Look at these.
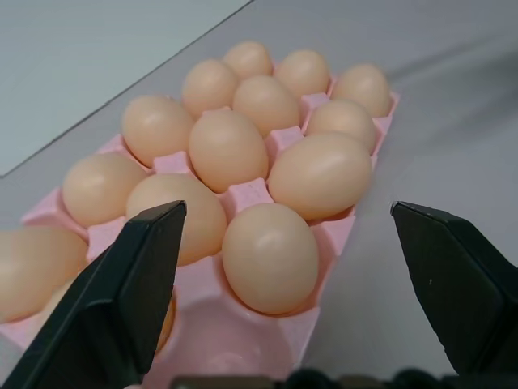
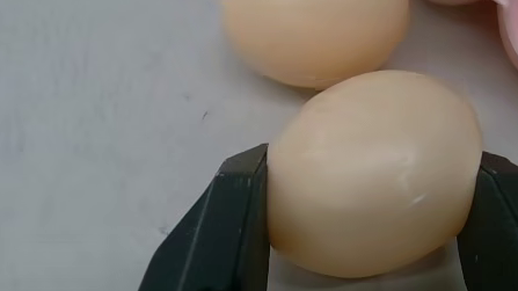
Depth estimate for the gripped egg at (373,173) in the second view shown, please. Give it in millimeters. 80 mm.
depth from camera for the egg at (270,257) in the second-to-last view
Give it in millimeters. 114 mm.
